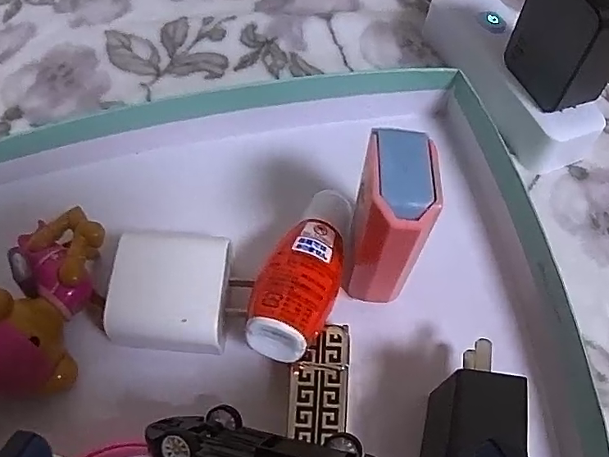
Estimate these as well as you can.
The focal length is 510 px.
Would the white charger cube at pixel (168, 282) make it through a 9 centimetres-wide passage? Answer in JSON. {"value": true}
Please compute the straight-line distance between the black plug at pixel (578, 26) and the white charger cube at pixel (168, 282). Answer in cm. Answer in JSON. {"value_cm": 19.7}
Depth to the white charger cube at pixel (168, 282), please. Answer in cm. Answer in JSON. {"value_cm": 17.8}
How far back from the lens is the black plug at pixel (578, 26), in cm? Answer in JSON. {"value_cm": 15.8}
